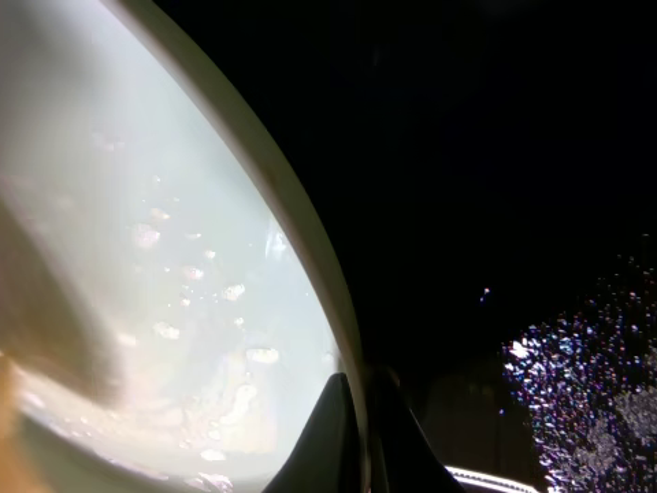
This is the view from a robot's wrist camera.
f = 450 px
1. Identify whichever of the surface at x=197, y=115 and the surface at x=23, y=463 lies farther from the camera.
The surface at x=23, y=463 is deeper.
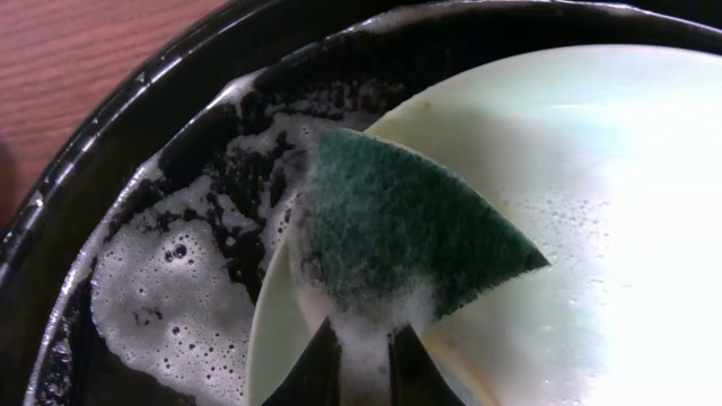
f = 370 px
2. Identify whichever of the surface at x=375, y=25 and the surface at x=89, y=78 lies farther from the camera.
The surface at x=89, y=78 is deeper.
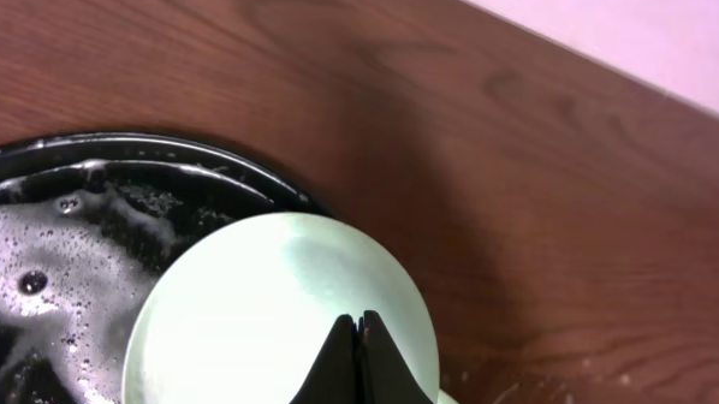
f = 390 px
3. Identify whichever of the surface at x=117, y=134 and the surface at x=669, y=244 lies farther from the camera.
The surface at x=669, y=244 is deeper.
